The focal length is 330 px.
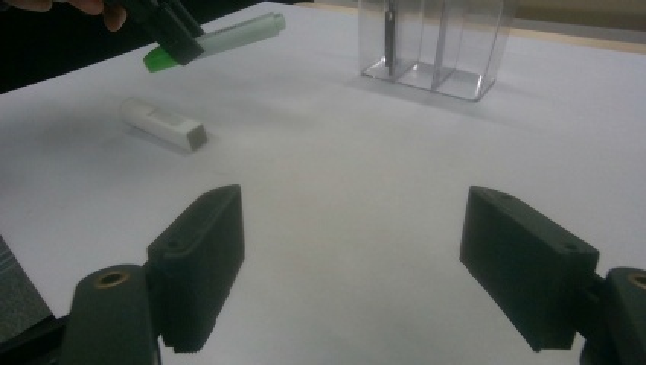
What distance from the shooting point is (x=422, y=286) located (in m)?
0.170

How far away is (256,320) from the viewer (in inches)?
6.41

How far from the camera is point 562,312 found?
0.069 meters

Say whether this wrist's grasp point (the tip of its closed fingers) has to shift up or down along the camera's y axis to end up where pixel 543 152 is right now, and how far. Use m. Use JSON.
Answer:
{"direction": "up", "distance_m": 0.028}

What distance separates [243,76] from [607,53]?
1.297ft

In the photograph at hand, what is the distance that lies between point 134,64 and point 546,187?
470 millimetres

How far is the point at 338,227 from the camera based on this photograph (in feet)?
0.666

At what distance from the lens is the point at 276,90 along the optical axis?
344 millimetres

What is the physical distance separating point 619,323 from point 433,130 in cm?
23.0

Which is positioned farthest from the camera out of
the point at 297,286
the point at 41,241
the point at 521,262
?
the point at 41,241

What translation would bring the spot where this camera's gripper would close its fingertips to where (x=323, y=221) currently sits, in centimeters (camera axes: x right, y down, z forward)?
(-0.8, 1.8, 9.5)

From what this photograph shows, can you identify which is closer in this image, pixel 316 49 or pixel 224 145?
pixel 224 145

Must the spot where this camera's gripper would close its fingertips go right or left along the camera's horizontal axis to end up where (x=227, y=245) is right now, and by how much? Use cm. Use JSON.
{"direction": "left", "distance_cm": 3.4}

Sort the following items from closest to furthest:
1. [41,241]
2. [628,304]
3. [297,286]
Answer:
[628,304], [297,286], [41,241]

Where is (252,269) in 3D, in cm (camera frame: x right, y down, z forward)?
(-3.9, 4.9, 18.5)

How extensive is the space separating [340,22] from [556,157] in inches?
14.61

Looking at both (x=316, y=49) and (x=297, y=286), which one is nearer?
(x=297, y=286)

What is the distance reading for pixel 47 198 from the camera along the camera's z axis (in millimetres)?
244

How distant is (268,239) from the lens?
0.655ft

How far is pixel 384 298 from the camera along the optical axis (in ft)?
0.546

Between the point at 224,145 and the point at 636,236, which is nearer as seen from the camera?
the point at 636,236

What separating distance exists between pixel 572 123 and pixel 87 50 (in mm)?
691

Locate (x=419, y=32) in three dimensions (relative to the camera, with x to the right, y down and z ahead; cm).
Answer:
(8.5, -13.1, 28.8)

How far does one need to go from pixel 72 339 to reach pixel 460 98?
319 millimetres

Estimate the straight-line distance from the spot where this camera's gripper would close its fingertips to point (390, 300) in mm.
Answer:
79

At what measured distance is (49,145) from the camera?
0.298 m

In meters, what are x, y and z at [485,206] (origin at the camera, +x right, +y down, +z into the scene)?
(0.044, 0.006, 0.089)
